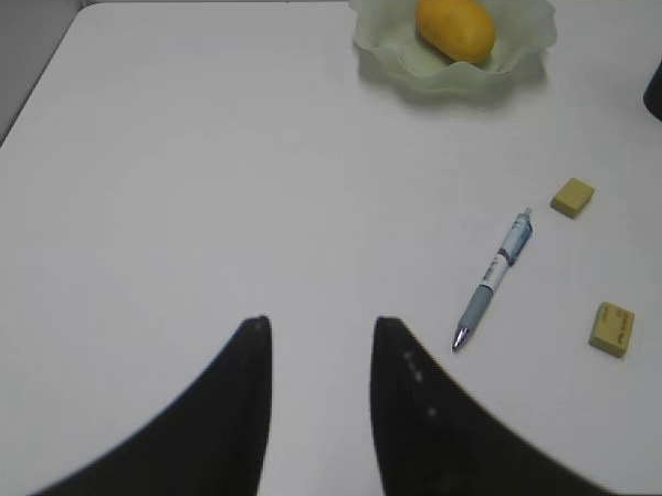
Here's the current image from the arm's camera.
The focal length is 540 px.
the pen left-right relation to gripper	right
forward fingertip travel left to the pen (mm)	260
